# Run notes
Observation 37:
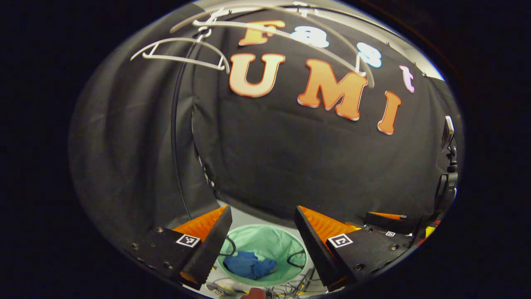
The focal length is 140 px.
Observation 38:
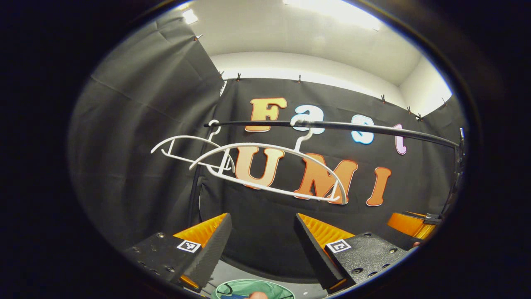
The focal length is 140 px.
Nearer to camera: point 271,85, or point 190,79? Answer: Point 190,79, it seems.
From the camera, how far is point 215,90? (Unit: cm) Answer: 94.5 cm or so.
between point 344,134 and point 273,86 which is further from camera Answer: I think point 273,86.
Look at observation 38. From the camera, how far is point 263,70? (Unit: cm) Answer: 92.3 cm or so.
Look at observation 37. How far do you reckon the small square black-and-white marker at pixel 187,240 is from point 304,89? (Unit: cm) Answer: The distance is about 69.7 cm.
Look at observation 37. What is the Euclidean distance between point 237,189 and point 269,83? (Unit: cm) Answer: Around 75.9 cm.
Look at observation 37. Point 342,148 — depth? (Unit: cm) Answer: Looks like 58.6 cm.
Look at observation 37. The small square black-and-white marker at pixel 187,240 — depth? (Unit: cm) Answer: About 6.0 cm.
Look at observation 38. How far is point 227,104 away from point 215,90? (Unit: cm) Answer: 22.5 cm
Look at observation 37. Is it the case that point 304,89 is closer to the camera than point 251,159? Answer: Yes.
